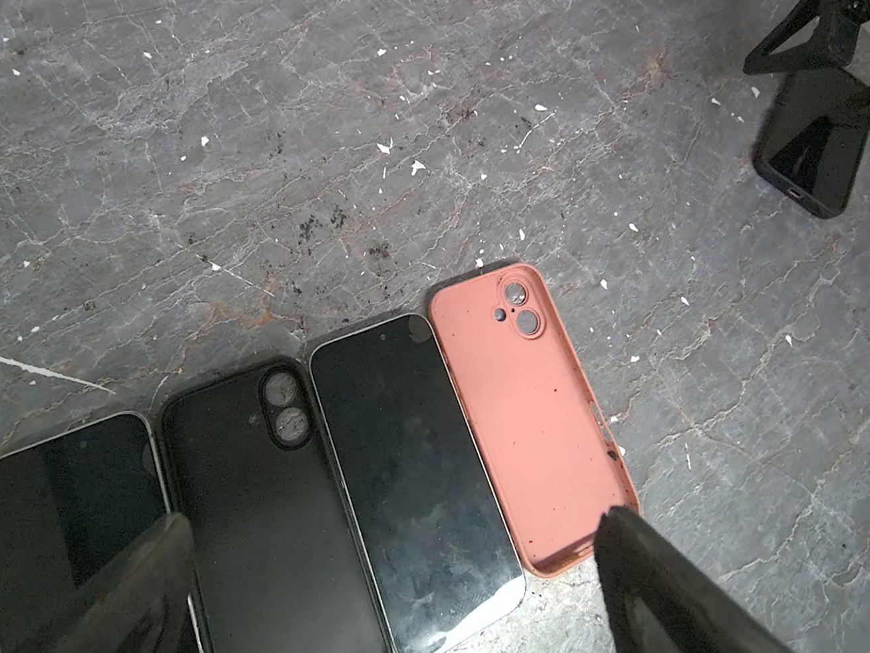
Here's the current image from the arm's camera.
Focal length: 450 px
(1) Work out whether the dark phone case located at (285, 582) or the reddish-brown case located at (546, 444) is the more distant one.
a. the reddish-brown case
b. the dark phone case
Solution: a. the reddish-brown case
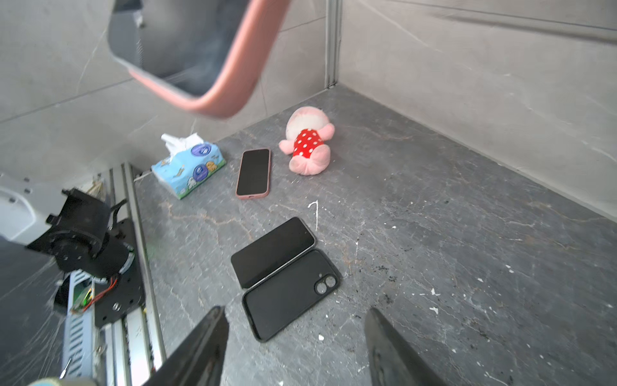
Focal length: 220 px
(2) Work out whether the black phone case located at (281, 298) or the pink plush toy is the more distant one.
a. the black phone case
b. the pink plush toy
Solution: b. the pink plush toy
